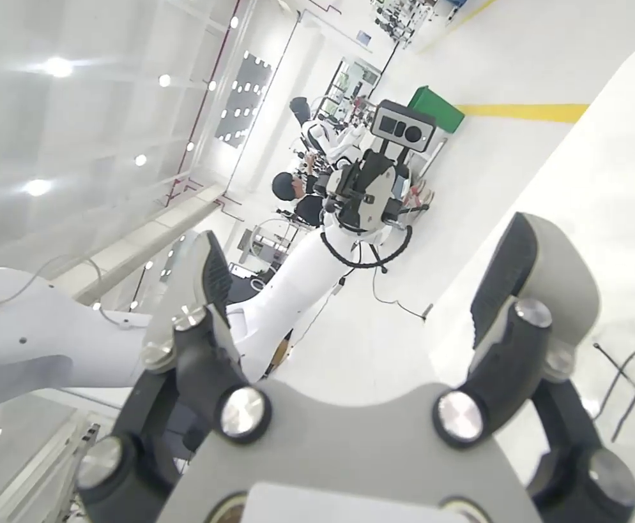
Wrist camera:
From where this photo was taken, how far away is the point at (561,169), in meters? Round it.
The distance between the lens and the point at (561,169) is 0.37 m.
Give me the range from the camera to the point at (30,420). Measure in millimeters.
In this image, the depth of the point at (30,420) is roughly 5691 mm.
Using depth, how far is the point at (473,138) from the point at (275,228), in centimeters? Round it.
From the point at (473,138) to the point at (275,228) it is 641 cm.
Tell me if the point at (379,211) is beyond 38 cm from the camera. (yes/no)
no
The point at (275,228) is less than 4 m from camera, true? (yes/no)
no
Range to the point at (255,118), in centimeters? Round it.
The point at (255,118) sits 751 cm from the camera.
